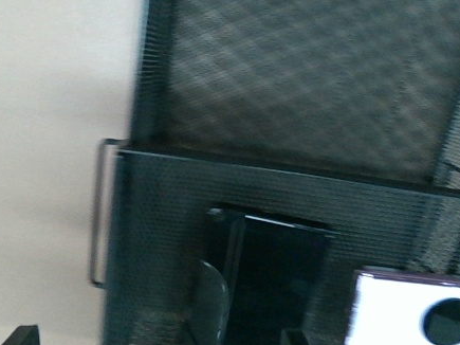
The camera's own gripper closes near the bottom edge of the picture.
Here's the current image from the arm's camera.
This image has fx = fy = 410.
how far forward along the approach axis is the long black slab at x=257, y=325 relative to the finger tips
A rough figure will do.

8cm.

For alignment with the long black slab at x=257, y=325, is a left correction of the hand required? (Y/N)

N.

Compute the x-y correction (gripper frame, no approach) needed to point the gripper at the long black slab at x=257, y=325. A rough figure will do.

Right 5cm / down 3cm.

